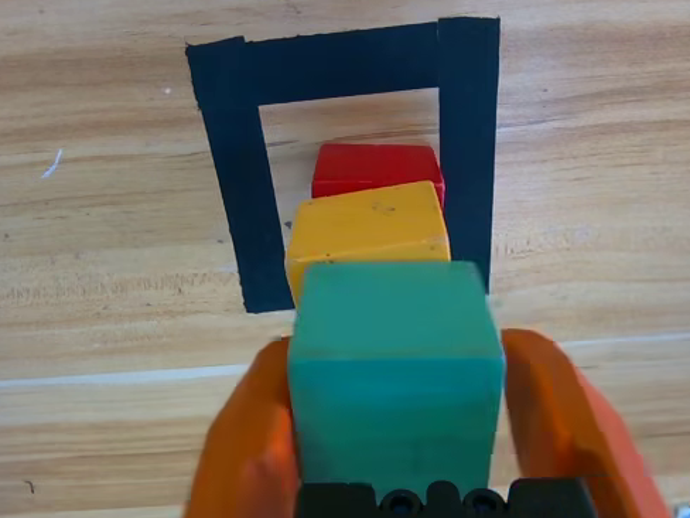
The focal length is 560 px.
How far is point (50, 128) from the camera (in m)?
0.20
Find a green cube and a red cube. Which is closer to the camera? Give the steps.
Green cube: pixel (395, 377), depth ≈ 10.5 cm
Red cube: pixel (378, 164), depth ≈ 18.0 cm
Compare the depths: 10.5 < 18.0
Answer: green cube
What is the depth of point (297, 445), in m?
0.11
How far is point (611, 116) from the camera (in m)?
0.19
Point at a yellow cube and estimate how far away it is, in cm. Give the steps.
Pixel: (368, 232)
Endpoints: (286, 257), (439, 211)
Size in the image = √((439 − 286)² + (257 − 211)²) = 160 px
Real size ≈ 4.1 cm
Depth = focal length × real size ÷ size in the image = 560 × 4.1 ÷ 160 = 14.3 cm
